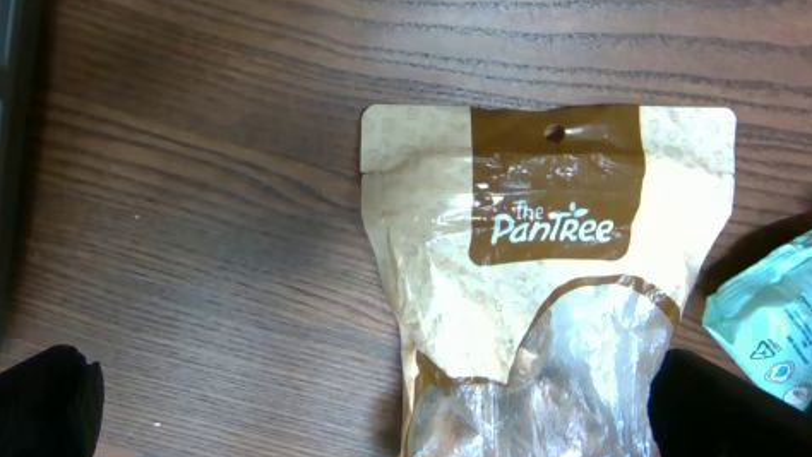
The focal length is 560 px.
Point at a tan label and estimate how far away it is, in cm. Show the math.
Pixel: (557, 158)
Opposite edges: (554, 109), (558, 256)
Size in the image = √((558 - 554)² + (256 - 109)²) = 147 px
True size ≈ 5.9 cm
Depth = focal length · true size / size in the image = 560 · 5.9 / 147 = 22.5 cm
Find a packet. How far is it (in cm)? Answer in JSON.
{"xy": [547, 214], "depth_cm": 21.8}
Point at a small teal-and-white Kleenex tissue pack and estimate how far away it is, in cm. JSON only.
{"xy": [806, 315], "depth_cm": 22.9}
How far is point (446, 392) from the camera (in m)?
0.220
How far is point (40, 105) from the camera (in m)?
0.222
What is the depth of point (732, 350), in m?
0.238
